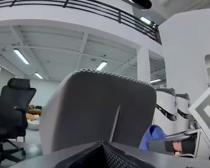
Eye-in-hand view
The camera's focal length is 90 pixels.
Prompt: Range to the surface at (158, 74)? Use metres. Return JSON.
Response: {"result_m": 4.43}

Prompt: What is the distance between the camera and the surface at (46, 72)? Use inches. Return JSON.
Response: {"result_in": 196}

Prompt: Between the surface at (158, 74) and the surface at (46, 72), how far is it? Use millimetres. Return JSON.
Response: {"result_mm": 6247}

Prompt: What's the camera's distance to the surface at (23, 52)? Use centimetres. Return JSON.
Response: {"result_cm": 286}

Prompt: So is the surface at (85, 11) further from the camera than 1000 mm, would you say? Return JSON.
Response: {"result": true}

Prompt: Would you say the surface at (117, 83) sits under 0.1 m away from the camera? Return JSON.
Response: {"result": false}

